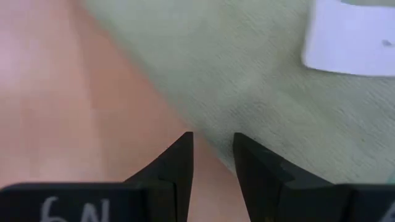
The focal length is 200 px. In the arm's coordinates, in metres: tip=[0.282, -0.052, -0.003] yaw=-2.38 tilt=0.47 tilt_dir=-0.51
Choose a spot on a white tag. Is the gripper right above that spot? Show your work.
White tag: pixel (351, 37)
Spot straight below the gripper: (217, 145)
Error right in the image ≈ 0.073 m
Error up in the image ≈ 0.058 m
Image right, in the arm's axes = (cos(yaw), sin(yaw)) = (cos(-2.38), sin(-2.38)) = (-0.724, -0.690)
Image up, in the arm's axes = (-sin(yaw), cos(yaw)) = (0.690, -0.724)
Move = error right * image right + error up * image up = 0.073 * (-0.724, -0.690) + 0.058 * (0.690, -0.724) = (-0.013, -0.092) m
New position = tip + move = (0.282, -0.052) + (-0.013, -0.092) = (0.269, -0.144) m
Distance to move = sqrt((-0.013)^2 + (-0.092)^2) = 0.093 m
Lined up (within 0.02 m)? 0.093 >= 0.02, so no
